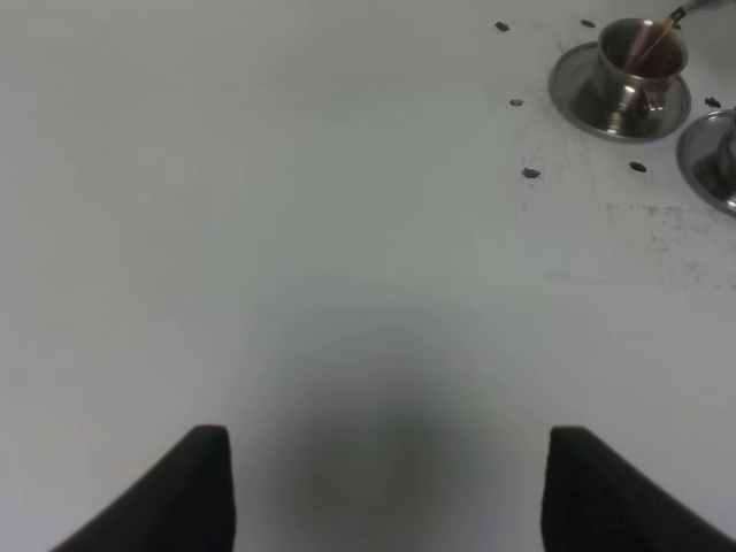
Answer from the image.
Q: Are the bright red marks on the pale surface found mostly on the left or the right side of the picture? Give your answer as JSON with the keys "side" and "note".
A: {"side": "right", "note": "The marks are black or dark, not bright red."}
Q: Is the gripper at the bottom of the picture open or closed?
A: The gripper is open, with its two fingers well apart.
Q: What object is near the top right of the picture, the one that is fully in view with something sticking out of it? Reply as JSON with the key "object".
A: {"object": "metal cup on a saucer"}
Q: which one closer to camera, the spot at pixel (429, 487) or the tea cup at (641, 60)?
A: The spot at pixel (429, 487).
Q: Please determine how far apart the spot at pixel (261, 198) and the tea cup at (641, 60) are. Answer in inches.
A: 10.3 inches.
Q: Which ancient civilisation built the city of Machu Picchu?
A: The Inca
